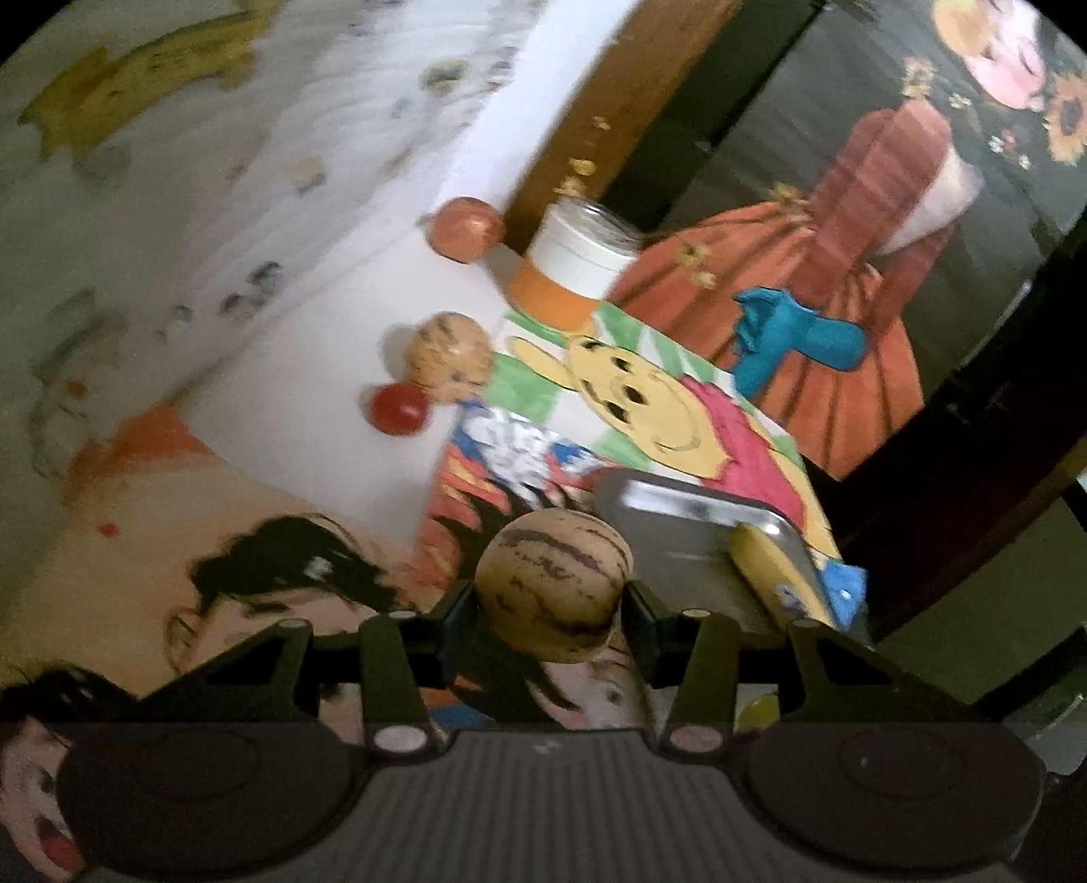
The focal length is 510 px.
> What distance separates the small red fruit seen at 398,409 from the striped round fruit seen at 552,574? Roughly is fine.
about 145 millimeters
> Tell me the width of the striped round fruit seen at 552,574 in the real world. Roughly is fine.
about 42 millimeters
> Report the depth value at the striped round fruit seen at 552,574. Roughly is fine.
about 136 millimeters
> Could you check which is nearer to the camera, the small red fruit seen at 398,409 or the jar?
the small red fruit
